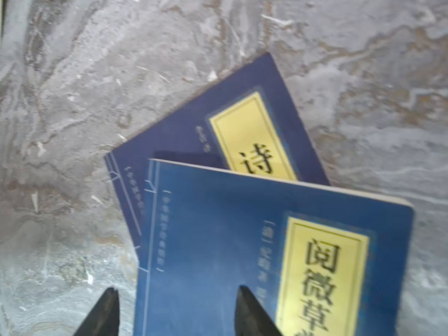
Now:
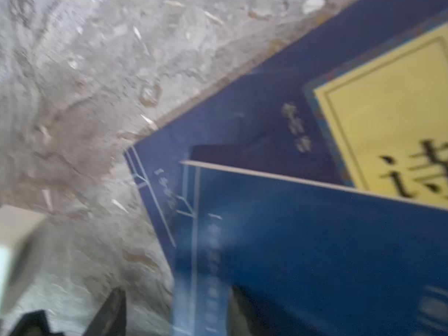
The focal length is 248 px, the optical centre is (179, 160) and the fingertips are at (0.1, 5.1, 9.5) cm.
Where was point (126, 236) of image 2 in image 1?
[100, 223]
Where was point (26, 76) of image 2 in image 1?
[30, 104]
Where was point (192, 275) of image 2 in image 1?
[151, 231]
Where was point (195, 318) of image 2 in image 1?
[148, 265]
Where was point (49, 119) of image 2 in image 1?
[46, 136]
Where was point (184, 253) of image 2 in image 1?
[147, 217]
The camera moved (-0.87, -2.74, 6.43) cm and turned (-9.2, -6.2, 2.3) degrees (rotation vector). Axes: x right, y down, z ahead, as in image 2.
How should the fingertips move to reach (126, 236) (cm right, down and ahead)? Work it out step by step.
In image 1: (100, 223)
Lens distortion: small
With the camera's turn undone = (100, 223) rotated by (9.2, 6.2, -2.3) degrees = (132, 183)
Parallax in y = 183 - 236 = -53 px
Pixels from centre = 183 - 160 = 23 px
Depth = (focal length × move down - pixels from centre × move ahead) / parallax = (248 × (-2.74) - 23 × 6.43) / (-53) = (-679.52 - 147.89) / (-53) = -827.41 / (-53) = 15.6 cm
Right of the camera ≈ -3.3 cm
Down from the camera ≈ 4.5 cm
From the fingertips = (right, down, depth) - fingertips = (-3.3, 4.5, 15.6) - (0.1, 5.1, 9.5) = (-3.4, -0.6, 6.1) cm
Between the fingers? no
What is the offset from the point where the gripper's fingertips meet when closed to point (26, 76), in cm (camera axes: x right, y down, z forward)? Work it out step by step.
In image 1: (30, 104)
Lens distortion: small
With the camera's turn undone = (30, 104) rotated by (9.2, 6.2, -2.3) degrees = (56, 70)
Parallax in x = 56 - 26 = 30 px
Pixels from centre = 56 - 179 = -123 px
Depth = (focal length × move right - pixels from centre × move ahead) / parallax = (248 × (-0.87) - (-123) × 6.43) / 30 = (-215.76 - (-790.89)) / 30 = 575.13 / 30 = 19.2 cm
Right of the camera ≈ -11.8 cm
Down from the camera ≈ -6.1 cm
From the fingertips = (right, down, depth) - fingertips = (-11.8, -6.1, 19.2) - (0.1, 5.1, 9.5) = (-11.9, -11.2, 9.7) cm
Between the fingers? no
